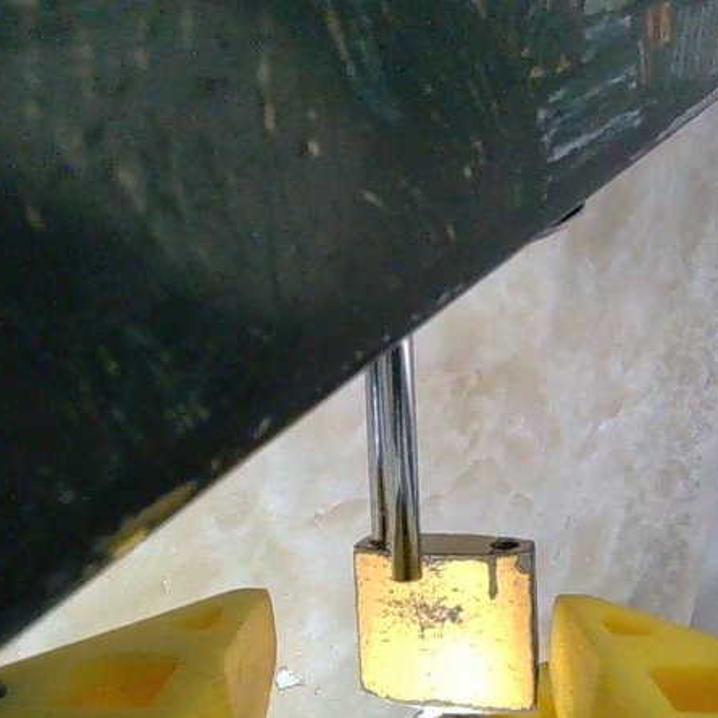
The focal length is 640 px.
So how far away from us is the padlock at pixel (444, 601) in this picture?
Approximately 10.1 cm.
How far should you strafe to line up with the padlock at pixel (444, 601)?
Probably 0.5 cm to the right.
